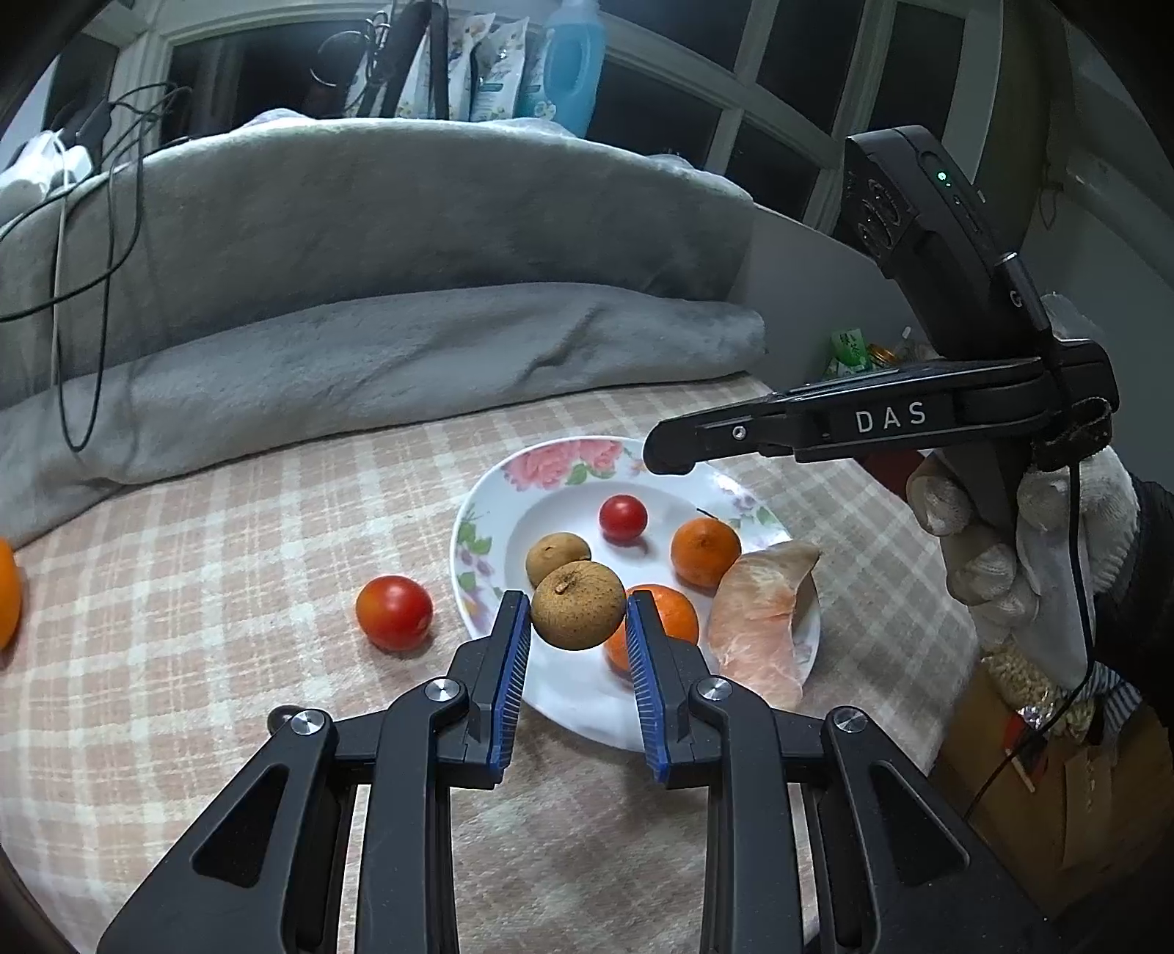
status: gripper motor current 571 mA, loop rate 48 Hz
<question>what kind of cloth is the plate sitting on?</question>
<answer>a checked beige and white cloth</answer>
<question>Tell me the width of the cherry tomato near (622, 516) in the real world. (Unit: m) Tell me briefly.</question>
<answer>roughly 0.026 meters</answer>
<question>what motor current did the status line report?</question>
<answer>571 mA</answer>
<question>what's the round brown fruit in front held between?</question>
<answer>the two gripper jaws</answer>
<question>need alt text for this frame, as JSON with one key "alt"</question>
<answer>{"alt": "A gripper holds a round brown fruit over a floral plate of food while a gloved hand holds a second device marked DAS"}</answer>
